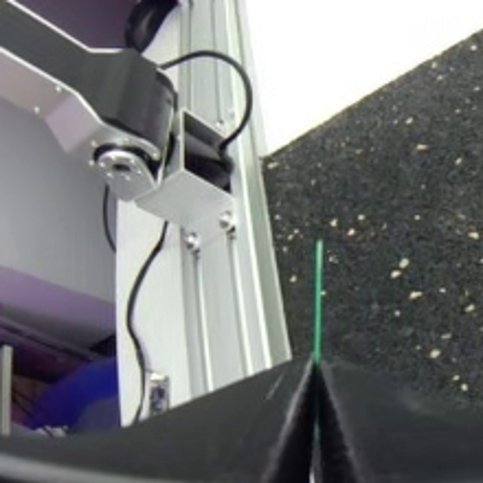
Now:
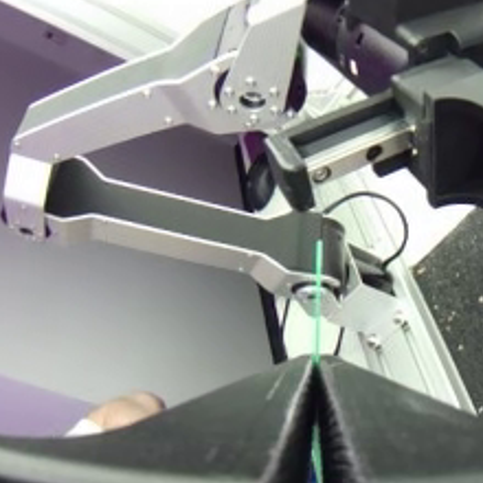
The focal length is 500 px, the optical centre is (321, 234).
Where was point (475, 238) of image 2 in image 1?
[347, 140]
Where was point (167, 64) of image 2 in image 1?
out of view
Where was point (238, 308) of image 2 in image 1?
hidden
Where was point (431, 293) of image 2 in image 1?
[276, 197]
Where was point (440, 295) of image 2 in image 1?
[286, 202]
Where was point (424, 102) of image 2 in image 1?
out of view
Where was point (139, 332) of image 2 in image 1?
[5, 172]
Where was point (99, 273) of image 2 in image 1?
out of view
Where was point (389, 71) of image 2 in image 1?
out of view
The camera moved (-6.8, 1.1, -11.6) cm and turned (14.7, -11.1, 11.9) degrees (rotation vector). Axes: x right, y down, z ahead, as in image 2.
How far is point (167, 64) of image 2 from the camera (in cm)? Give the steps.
Same point in image 1: out of view, so can't triangulate
Depth by eye ≈ 26.6 cm
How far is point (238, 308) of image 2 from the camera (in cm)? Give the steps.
Same point in image 1: hidden, so can't triangulate
Depth by eye ≈ 180.4 cm
